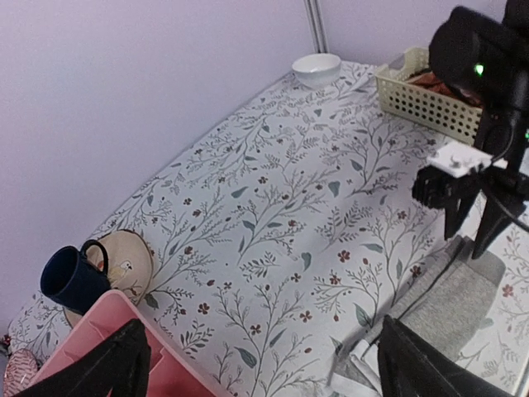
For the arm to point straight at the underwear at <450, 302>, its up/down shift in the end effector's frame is 0.123 m down.
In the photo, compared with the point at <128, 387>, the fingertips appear higher.
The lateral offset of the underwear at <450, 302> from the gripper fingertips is 0.204 m right.
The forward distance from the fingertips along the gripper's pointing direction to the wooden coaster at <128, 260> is 0.274 m.
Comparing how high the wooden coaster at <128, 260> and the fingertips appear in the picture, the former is higher.
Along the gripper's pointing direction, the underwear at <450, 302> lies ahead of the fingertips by 0.108 m.
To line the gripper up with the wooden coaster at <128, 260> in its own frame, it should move 0.224 m left and 0.195 m down.
